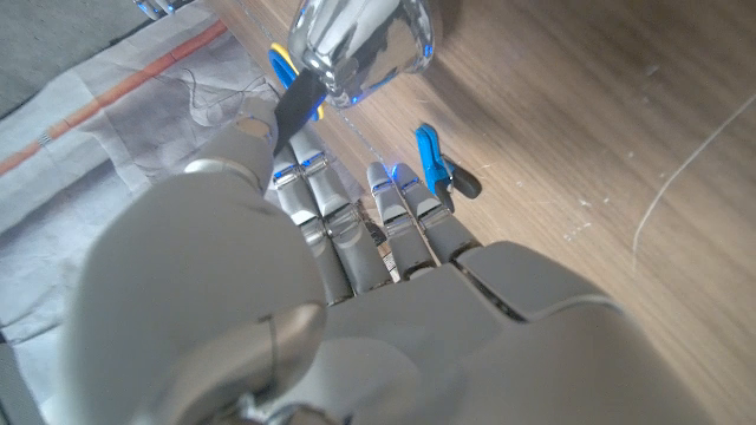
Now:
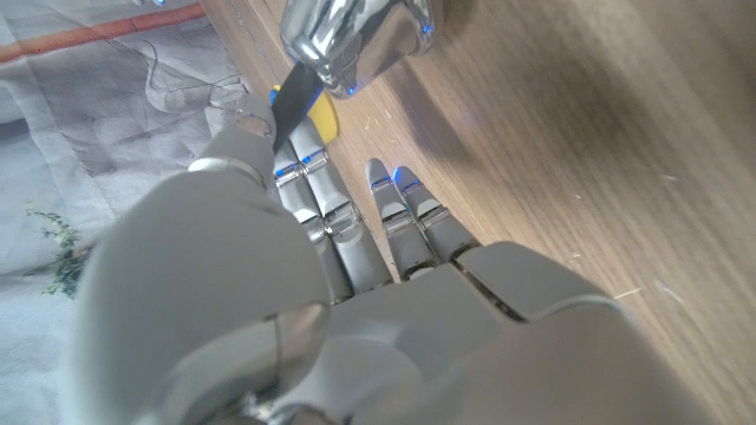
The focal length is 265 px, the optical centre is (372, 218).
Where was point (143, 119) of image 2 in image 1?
[192, 137]
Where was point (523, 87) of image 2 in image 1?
out of view
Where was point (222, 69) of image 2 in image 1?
[248, 74]
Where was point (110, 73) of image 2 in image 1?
[162, 104]
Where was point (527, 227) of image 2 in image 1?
[565, 69]
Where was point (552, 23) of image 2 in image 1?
out of view
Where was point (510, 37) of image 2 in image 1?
out of view
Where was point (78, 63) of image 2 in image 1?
[138, 102]
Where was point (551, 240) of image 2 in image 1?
[604, 69]
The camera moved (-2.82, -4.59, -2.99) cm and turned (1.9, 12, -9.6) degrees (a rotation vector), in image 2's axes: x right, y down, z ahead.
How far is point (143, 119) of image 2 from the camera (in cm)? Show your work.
Same point in image 1: (192, 137)
Lens distortion: small, but non-square pixels can throw off triangulation
Estimated depth ≈ 61.2 cm
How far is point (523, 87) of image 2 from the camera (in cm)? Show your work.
Same point in image 1: out of view, so can't triangulate
Estimated depth ≈ 12.0 cm
